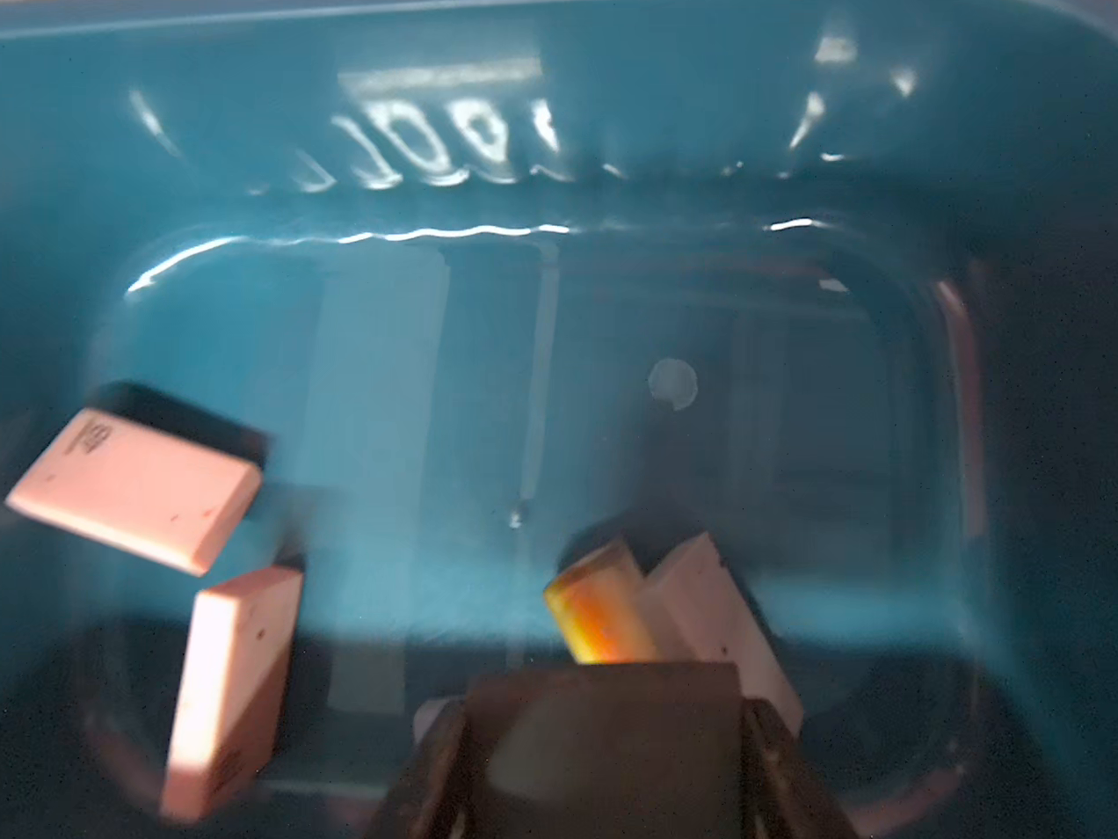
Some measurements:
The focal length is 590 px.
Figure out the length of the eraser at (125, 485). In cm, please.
Judging from the image, the eraser at (125, 485) is about 4.8 cm long.

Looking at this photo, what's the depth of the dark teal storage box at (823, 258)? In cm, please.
Looking through the camera, the dark teal storage box at (823, 258) is about 14.2 cm away.

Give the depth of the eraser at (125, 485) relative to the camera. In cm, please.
In this image, the depth of the eraser at (125, 485) is roughly 13.9 cm.

